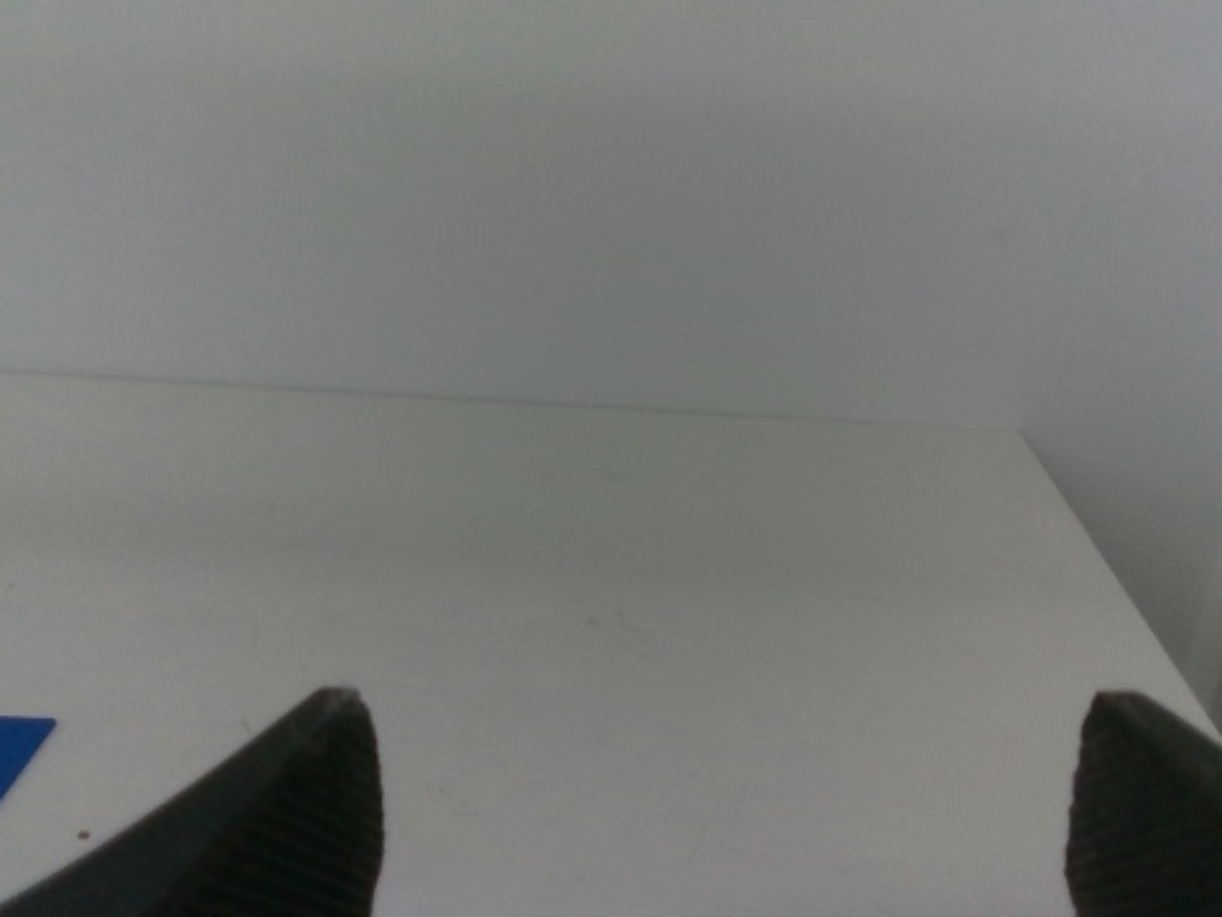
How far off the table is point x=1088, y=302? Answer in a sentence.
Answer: Measured up from the table, point x=1088, y=302 is at 81 mm.
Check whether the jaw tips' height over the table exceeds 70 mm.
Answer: Yep
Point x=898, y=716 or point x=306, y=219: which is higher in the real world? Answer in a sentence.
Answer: Of point x=898, y=716 and point x=306, y=219, point x=306, y=219 is higher.
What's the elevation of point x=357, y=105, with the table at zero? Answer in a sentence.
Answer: Relative to the table, the height of point x=357, y=105 is 162 mm.
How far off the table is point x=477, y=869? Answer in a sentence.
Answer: Measured up from the table, point x=477, y=869 is at 0 mm.
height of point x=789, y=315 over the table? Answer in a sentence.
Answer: Point x=789, y=315 is 63 mm above the table.
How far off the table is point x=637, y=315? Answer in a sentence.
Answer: Point x=637, y=315 is 58 mm above the table.
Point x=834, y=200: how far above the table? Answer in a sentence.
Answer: Relative to the table, the height of point x=834, y=200 is 129 mm.
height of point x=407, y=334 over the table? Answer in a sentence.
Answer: Point x=407, y=334 is 37 mm above the table.
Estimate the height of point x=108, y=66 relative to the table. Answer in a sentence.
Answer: Point x=108, y=66 is 173 mm above the table.
